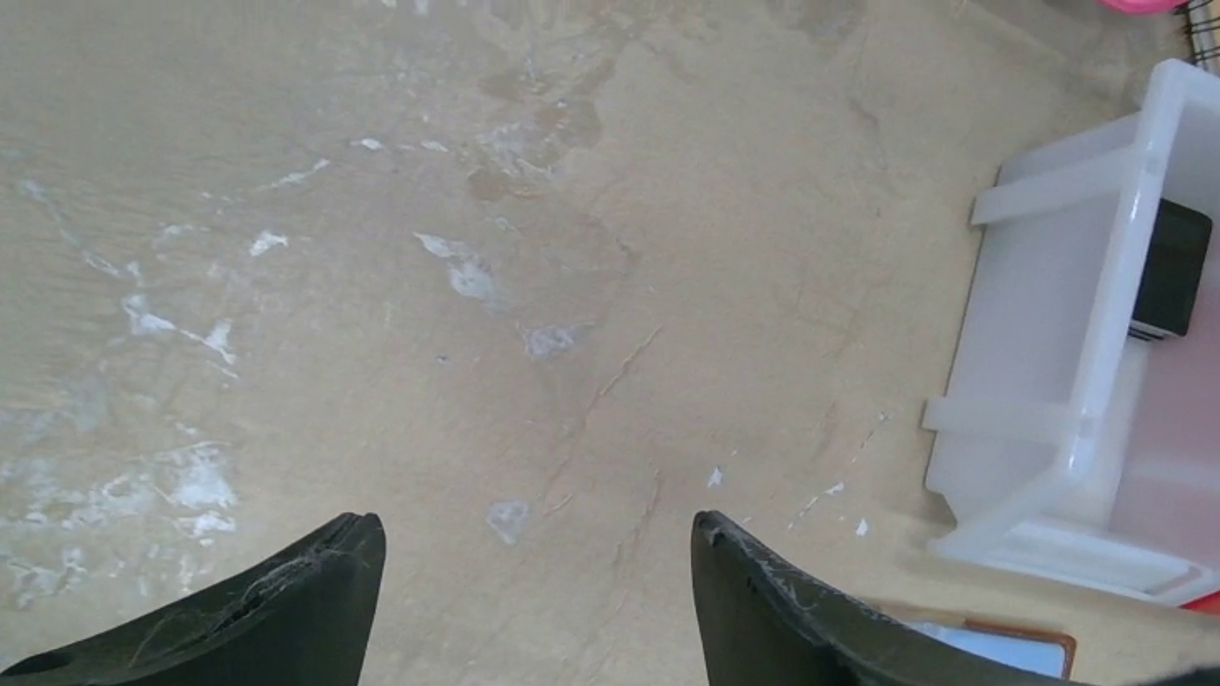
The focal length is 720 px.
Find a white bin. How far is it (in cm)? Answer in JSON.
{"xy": [1147, 458], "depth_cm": 31.6}
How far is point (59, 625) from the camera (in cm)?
24.8
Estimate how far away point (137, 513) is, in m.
0.251
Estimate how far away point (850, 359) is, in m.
0.300
